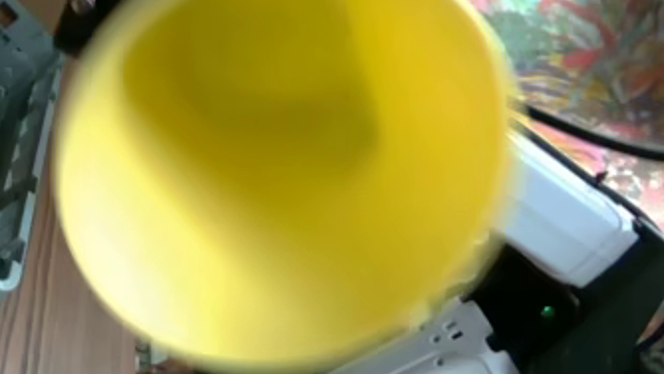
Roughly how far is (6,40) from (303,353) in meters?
0.803

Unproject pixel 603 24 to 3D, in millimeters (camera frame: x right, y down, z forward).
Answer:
(1012, -615, 2677)

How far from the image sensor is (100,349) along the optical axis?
0.659 metres

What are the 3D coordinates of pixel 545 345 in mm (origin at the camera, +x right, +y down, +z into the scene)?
(133, 101, 436)

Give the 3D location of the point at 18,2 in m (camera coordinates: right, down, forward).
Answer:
(-0.393, -0.233, 0.764)

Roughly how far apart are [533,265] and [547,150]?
10.3 cm

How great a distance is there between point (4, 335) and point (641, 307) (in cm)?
48.9

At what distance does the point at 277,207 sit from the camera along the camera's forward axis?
137 millimetres

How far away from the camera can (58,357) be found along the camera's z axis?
586 mm

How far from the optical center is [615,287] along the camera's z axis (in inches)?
16.52

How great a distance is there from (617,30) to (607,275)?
8.322 feet

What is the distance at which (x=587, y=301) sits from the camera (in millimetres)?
426

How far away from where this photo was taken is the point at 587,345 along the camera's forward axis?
0.434m

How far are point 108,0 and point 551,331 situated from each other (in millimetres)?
353

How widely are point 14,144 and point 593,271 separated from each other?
0.505 m

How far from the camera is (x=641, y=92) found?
9.342ft

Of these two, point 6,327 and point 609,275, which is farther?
point 6,327

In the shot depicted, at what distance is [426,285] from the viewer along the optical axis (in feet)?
0.405

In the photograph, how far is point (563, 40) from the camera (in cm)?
267.2
